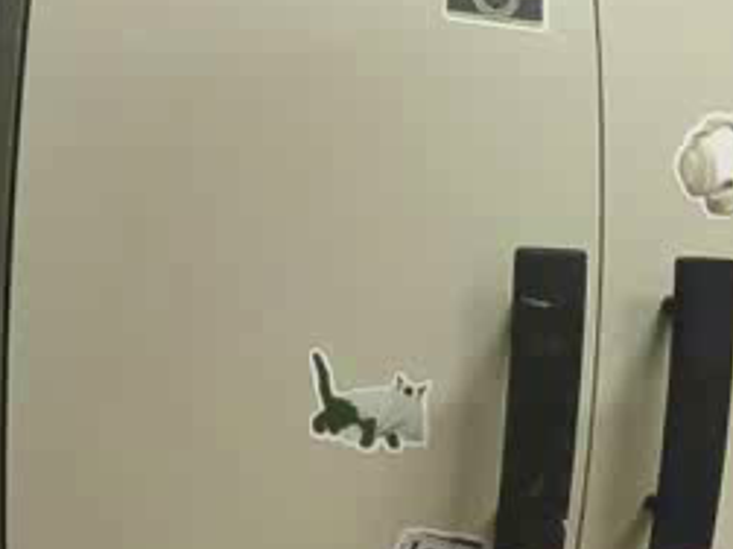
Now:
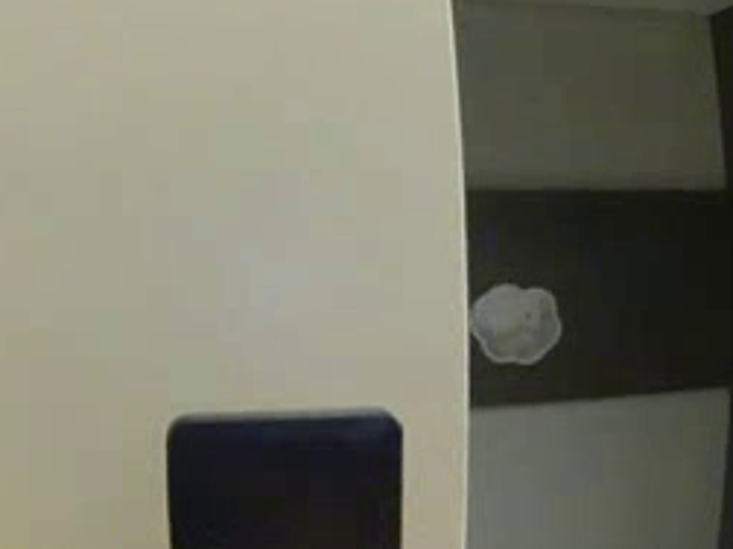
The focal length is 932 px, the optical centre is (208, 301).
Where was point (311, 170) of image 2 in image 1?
[544, 173]
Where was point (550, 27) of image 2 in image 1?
hidden
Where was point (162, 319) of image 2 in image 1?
[489, 223]
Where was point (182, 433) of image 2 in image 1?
[520, 250]
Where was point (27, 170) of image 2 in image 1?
[443, 164]
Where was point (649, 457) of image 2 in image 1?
hidden
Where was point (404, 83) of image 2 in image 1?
[578, 142]
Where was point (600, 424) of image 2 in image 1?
hidden
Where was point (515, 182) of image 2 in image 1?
hidden
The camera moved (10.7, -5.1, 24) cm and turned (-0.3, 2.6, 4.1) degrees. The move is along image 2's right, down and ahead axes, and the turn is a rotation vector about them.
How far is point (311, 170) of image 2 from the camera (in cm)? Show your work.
Match in image 1: (544, 173)
Lens distortion: too large to triangulate
Depth ≈ 14.9 cm
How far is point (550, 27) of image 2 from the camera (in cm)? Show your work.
Match in image 1: hidden, so can't triangulate
Depth ≈ 44.2 cm
